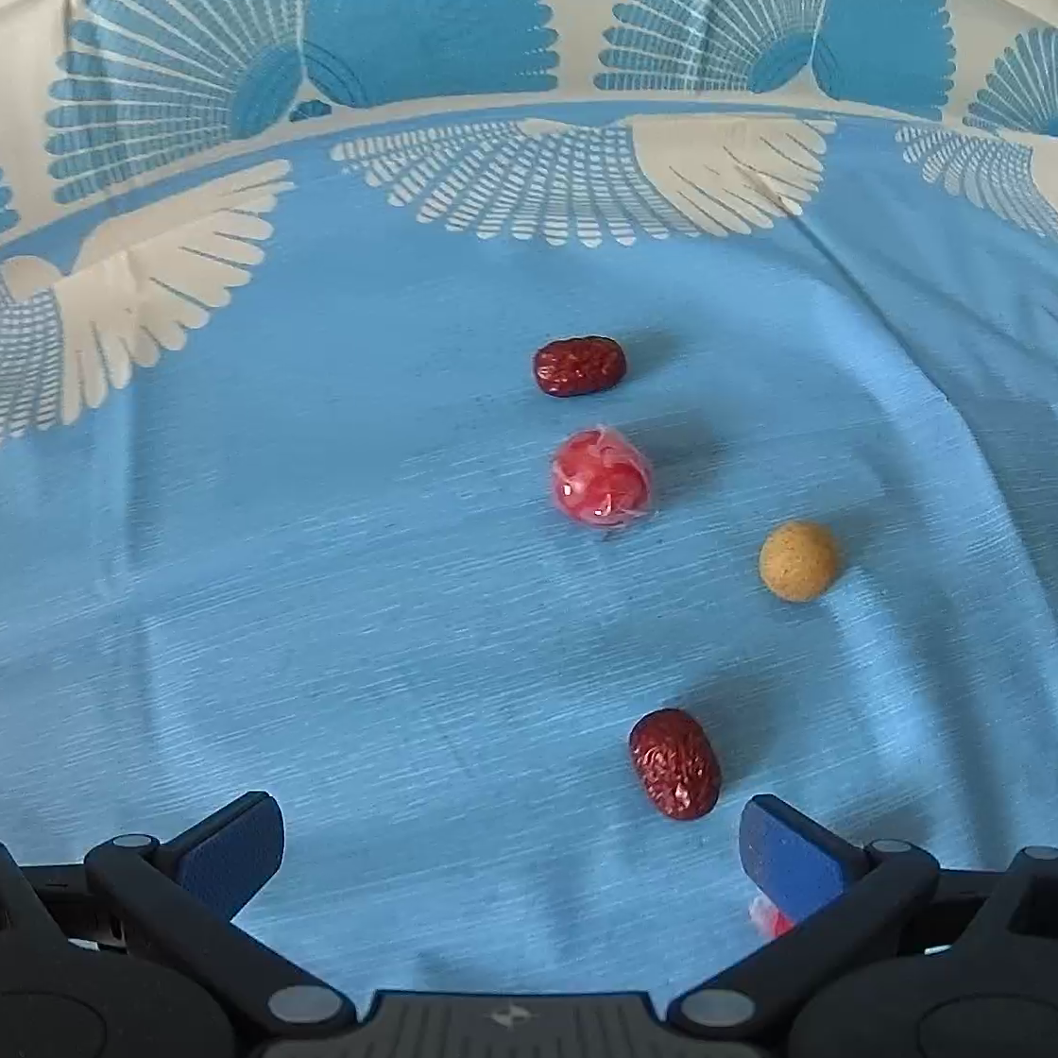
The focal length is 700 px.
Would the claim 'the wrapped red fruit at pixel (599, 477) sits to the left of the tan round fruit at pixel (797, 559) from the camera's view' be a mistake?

No.

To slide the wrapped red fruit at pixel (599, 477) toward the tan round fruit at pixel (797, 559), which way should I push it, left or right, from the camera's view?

Right.

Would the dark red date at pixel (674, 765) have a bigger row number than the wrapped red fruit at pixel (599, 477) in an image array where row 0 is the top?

Yes.

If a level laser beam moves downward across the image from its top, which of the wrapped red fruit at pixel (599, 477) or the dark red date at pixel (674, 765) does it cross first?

The wrapped red fruit.

